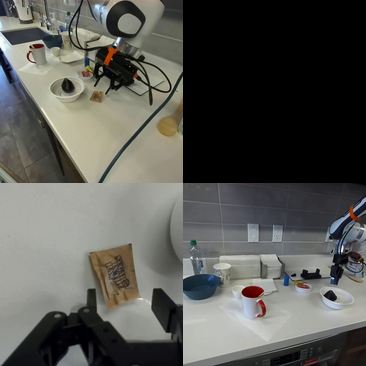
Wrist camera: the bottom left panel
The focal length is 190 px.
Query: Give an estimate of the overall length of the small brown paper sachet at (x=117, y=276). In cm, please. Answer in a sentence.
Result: At full length, the small brown paper sachet at (x=117, y=276) measures close to 6.2 centimeters.
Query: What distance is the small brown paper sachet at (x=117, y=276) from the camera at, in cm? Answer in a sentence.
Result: The depth of the small brown paper sachet at (x=117, y=276) is 20.0 centimeters.
